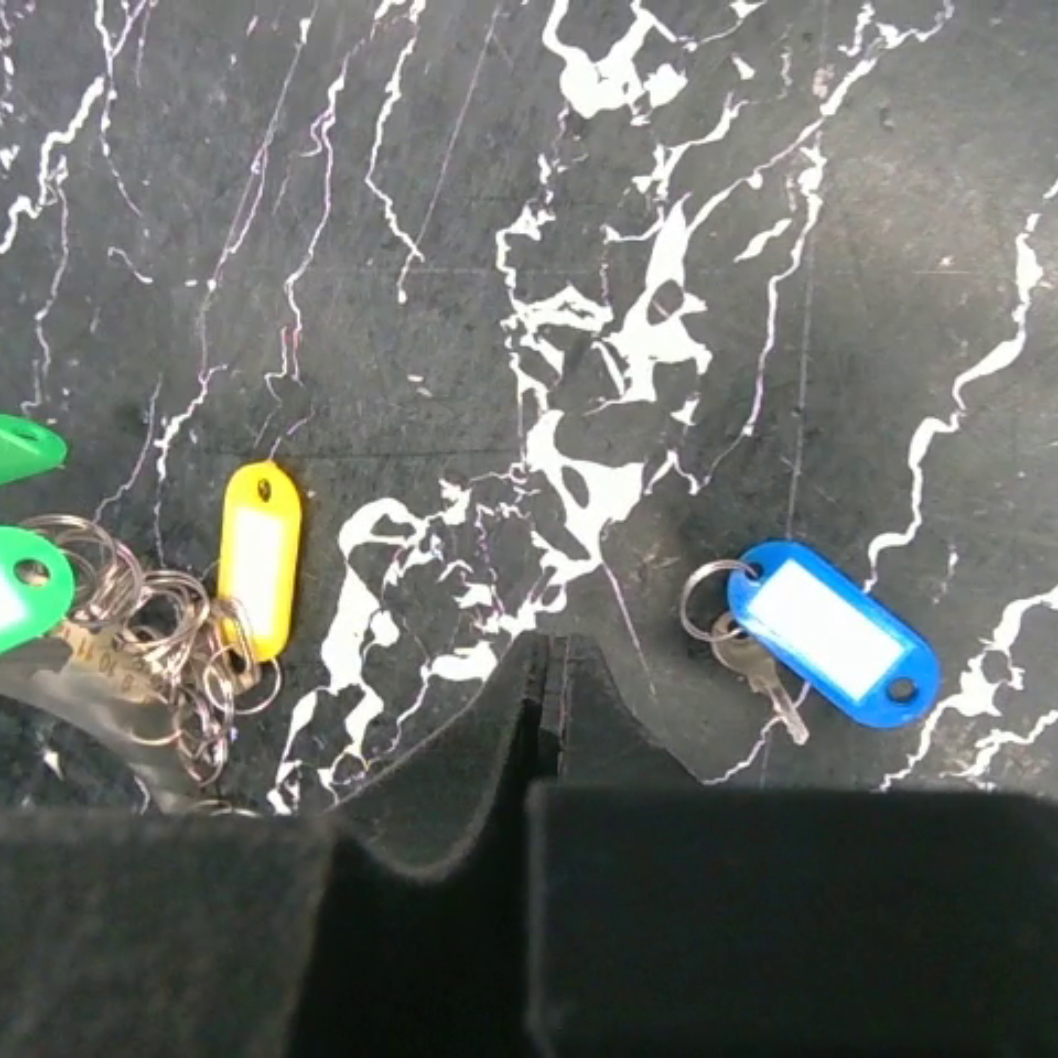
**Hit the blue key at 829,633 sideways toward the nearest side edge of the frame. Which way is that, right or left?**
right

**Suppose the picture is mirrored top-to-bottom. Is the yellow tag at 258,552 then to the left or right of the metal key at 739,651?**
left

**If the blue key at 829,633 were knocked straight sideways toward the farther of the photo's left and right edges, which edge would it head for, left or right?**
left

**Would pulling the metal key at 739,651 toward the yellow tag at 258,552 mean dragging it to the left in the image?**
yes

